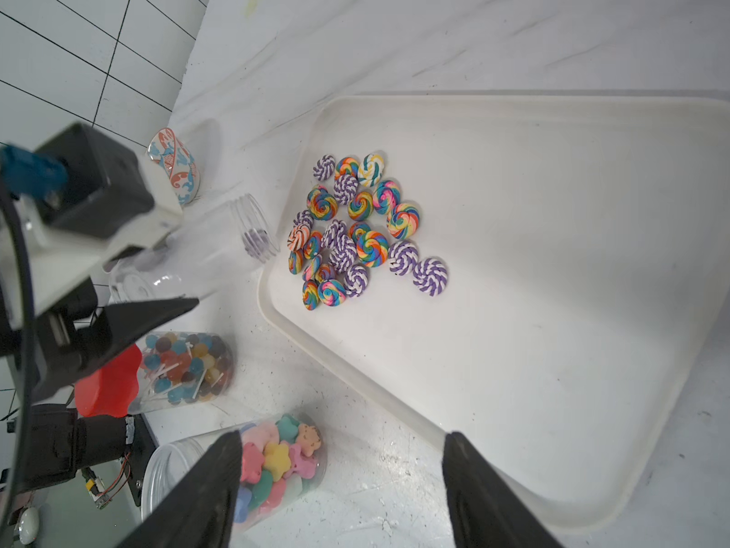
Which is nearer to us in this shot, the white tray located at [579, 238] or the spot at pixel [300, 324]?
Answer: the white tray located at [579, 238]
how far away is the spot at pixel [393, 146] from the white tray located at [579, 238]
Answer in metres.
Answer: ~0.153m
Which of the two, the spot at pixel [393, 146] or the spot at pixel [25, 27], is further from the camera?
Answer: the spot at pixel [25, 27]
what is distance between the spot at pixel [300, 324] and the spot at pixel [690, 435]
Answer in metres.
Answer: ~0.260m
